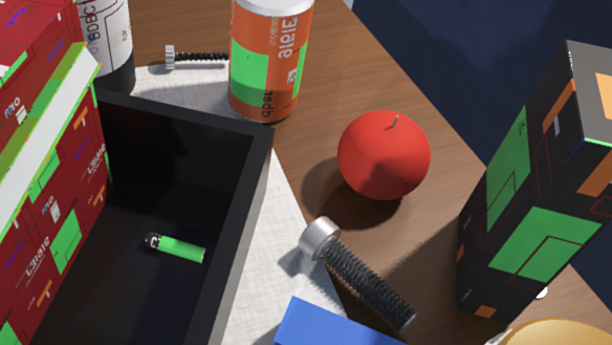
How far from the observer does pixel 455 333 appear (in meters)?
0.392

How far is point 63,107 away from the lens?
0.278m

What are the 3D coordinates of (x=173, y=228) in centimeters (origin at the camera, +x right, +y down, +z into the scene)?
(-10.1, 4.2, 40.4)

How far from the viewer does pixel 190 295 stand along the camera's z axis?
0.373 metres

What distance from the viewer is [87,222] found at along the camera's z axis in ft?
1.255

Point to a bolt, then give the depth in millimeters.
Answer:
[354, 272], 383 millimeters

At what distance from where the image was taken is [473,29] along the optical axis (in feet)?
2.301

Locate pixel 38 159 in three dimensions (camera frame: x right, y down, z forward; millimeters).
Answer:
(-137, -6, 262)

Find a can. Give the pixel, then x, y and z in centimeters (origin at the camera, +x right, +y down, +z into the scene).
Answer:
(267, 43), at (-3.1, -10.2, 42.0)

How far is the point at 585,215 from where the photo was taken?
1.006ft

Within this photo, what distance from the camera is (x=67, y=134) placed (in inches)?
12.47

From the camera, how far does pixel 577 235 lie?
31.9 cm
